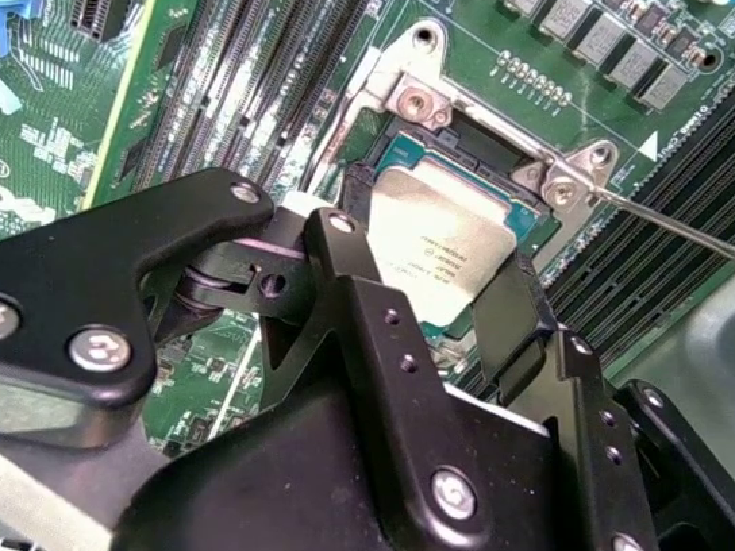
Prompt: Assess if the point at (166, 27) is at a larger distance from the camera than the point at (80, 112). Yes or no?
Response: no

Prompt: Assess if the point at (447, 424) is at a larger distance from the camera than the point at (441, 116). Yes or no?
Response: no

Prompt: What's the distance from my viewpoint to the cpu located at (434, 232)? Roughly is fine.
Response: Approximately 14 cm.

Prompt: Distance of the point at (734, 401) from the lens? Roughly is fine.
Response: The camera is 15 cm from the point at (734, 401).

